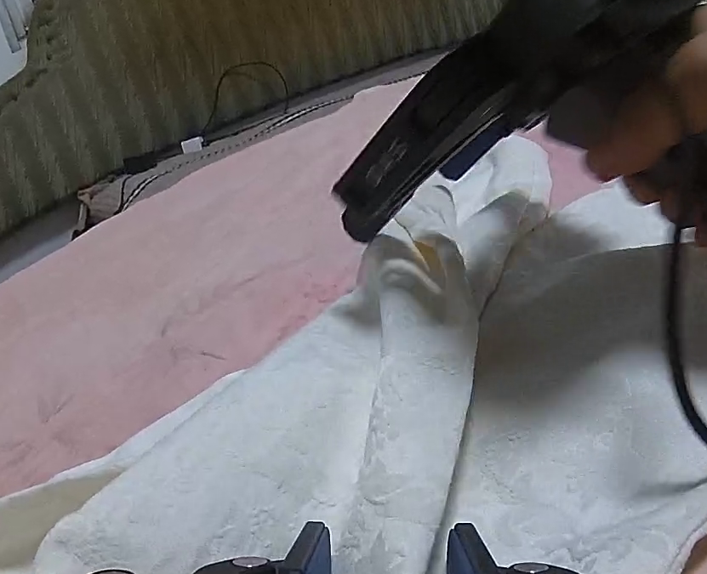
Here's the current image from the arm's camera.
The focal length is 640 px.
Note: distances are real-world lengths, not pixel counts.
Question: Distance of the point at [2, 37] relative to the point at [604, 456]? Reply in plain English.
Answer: Straight-line distance, the point at [604, 456] to the point at [2, 37]: 1525 mm.

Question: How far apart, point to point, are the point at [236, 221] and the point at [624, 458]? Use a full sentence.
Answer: From the point at [236, 221] to the point at [624, 458] it is 357 mm.

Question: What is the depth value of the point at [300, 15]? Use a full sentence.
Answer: The point at [300, 15] appears at a camera distance of 1562 mm.

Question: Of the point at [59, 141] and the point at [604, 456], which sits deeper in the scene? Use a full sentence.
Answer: Of the point at [59, 141] and the point at [604, 456], the more remote from the camera is the point at [59, 141].

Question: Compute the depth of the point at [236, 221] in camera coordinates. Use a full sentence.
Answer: The distance between the lens and the point at [236, 221] is 464 mm.

